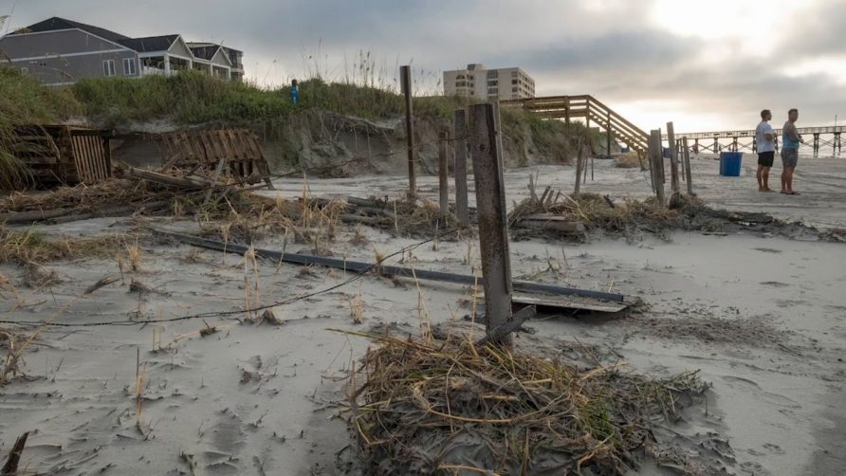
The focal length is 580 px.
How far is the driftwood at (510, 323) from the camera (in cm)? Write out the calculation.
Edges: (480, 346), (535, 305)
True size ~ 27.6 cm
Size in the image = sqrt((535 - 480)**2 + (346 - 305)**2) = 69 px
Depth = focal length * true size / size in the image = 580 * 27.6 / 69 = 232.0 cm
